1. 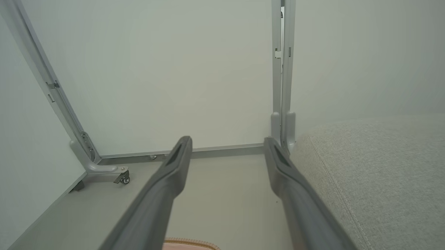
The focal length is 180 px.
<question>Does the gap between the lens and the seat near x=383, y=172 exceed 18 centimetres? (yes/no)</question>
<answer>Yes</answer>
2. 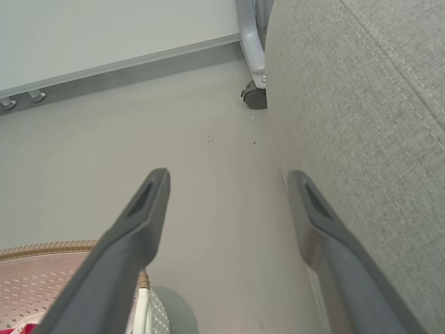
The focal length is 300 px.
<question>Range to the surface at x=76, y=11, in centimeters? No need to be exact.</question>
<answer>60</answer>
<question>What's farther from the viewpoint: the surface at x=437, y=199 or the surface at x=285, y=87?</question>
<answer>surface at x=285, y=87</answer>
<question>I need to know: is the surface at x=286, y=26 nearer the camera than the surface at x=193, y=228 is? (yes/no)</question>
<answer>Yes</answer>
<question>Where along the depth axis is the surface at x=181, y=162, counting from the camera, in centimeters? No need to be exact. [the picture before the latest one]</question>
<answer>9</answer>
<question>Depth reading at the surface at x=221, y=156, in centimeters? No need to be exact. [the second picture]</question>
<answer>56</answer>
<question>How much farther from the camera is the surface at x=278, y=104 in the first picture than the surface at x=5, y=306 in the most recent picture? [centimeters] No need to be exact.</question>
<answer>40</answer>
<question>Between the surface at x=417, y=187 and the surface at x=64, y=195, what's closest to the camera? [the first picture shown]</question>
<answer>surface at x=417, y=187</answer>
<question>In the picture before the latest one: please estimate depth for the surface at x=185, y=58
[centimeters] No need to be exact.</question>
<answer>73</answer>
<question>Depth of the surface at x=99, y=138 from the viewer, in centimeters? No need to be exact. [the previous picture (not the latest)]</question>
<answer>93</answer>
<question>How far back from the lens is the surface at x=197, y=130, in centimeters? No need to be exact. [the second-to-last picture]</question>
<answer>88</answer>
